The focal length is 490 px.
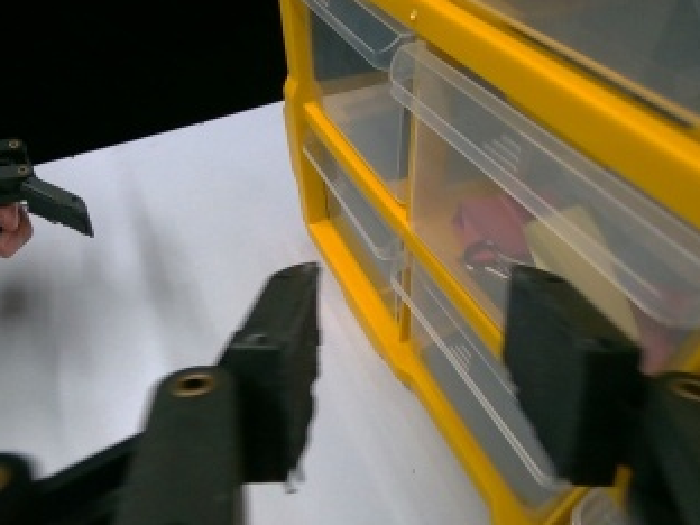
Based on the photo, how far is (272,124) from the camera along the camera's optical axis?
508 mm

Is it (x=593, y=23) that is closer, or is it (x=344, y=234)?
(x=593, y=23)

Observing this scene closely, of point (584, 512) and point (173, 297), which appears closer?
point (584, 512)

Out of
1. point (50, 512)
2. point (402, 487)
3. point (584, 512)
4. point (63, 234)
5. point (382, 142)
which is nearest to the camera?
point (50, 512)

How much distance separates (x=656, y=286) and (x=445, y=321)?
4.01 inches

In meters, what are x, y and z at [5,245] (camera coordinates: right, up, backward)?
(-0.199, 0.010, -0.286)

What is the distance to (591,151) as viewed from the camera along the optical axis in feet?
0.361

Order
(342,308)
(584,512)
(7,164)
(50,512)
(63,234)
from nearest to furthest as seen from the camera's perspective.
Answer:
(50,512)
(584,512)
(7,164)
(342,308)
(63,234)

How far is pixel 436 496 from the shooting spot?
25.2 cm

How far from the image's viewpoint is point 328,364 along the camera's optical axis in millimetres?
310

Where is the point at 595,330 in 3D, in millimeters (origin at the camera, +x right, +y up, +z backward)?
(36, -10, -70)

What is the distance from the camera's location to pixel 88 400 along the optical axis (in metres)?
0.301

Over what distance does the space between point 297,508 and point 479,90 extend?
0.718 feet

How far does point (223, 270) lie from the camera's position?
37.0 centimetres

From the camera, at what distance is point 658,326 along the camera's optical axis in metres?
0.094

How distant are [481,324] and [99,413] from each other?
0.239m

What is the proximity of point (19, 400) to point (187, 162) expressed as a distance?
24.8 cm

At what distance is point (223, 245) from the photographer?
38.9cm

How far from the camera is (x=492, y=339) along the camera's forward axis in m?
0.176

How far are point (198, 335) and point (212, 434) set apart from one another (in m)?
0.286

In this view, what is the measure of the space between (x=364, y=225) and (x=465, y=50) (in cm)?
12.2

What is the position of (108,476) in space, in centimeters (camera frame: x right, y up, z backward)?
(-3.2, -2.9, -6.6)

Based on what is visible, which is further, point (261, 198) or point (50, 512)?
point (261, 198)
